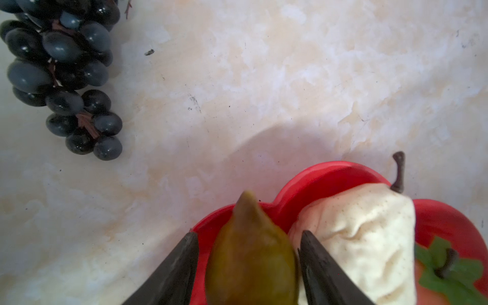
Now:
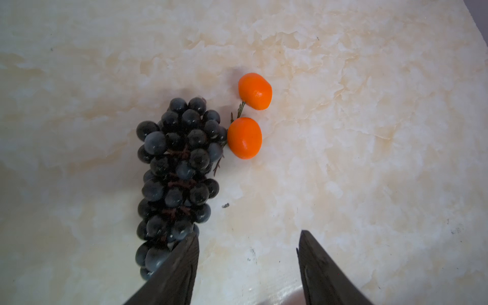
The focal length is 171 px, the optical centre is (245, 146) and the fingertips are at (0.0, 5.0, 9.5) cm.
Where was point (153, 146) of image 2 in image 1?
out of view
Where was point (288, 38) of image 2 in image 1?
out of view
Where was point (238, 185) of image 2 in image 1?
[162, 26]
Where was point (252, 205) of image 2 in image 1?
[184, 48]
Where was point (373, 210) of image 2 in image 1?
[350, 32]
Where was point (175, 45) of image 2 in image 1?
out of view
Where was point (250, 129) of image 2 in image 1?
out of view
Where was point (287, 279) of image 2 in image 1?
[242, 124]
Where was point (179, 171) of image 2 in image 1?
out of view
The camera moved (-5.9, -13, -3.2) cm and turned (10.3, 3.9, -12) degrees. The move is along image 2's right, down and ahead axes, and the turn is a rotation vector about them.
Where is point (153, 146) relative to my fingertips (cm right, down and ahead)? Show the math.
Same point in image 1: out of view, so can't triangulate
Depth ~ 13.7 cm
Right of the camera = (x - centre x) * depth / focal length = (153 - 245) * 13.7 / 171 = -7.4 cm
Down from the camera = (y - centre y) * depth / focal length = (146 - 146) * 13.7 / 171 = 0.0 cm
Offset = (right, down, depth) - fingertips = (-7.4, 0.0, 13.7) - (0.0, 5.0, 9.5) = (-7.4, -5.0, 4.2) cm
Between the fingers? no
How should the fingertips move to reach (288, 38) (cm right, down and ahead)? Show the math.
Same point in image 1: out of view, so can't triangulate
Depth ~ 25.1 cm
Right of the camera ~ 6.2 cm
Down from the camera ~ -14.8 cm
Offset = (right, down, depth) - fingertips = (6.2, -14.8, 25.1) - (0.0, 5.0, 9.5) = (6.2, -19.8, 15.6) cm
Between the fingers? no
